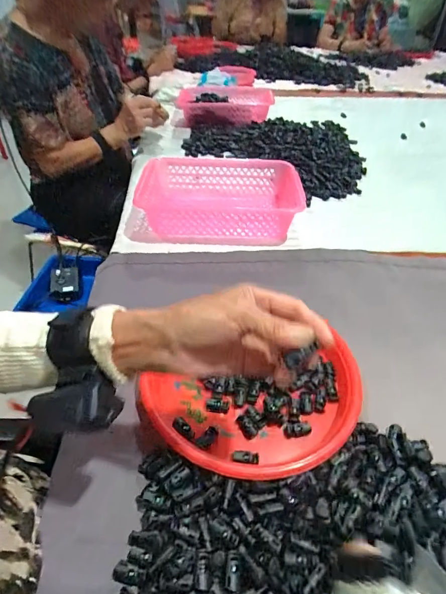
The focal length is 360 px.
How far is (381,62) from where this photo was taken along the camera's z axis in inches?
76.55

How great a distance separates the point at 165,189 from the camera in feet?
2.664

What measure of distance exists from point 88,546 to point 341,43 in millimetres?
2600

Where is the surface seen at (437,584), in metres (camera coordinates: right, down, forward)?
(0.080, 0.107, 0.134)

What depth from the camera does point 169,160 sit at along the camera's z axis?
79.0 cm

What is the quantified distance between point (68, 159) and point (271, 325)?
0.875m

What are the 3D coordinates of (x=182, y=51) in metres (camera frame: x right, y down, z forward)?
(-0.222, -1.347, 1.975)

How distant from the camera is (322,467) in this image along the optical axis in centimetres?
35.1

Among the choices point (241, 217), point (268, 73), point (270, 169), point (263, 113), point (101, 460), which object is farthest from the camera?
point (268, 73)

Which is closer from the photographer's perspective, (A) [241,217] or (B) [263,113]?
(A) [241,217]

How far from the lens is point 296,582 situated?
0.293 m

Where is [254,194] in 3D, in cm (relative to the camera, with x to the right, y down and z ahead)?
(7.0, -22.7, 79.4)

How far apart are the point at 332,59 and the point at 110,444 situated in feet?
7.775

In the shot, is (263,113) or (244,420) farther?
(263,113)

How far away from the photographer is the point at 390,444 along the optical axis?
1.235ft

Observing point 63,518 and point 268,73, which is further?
point 268,73

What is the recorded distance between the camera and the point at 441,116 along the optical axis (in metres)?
1.187

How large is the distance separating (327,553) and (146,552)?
0.154 m

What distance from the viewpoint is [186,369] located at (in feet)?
0.876

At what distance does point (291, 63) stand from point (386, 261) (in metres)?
1.529

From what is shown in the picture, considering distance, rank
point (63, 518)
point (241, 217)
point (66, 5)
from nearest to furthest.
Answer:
1. point (63, 518)
2. point (241, 217)
3. point (66, 5)

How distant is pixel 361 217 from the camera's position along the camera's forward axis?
779mm

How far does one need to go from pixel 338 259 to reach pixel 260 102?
2.495 ft
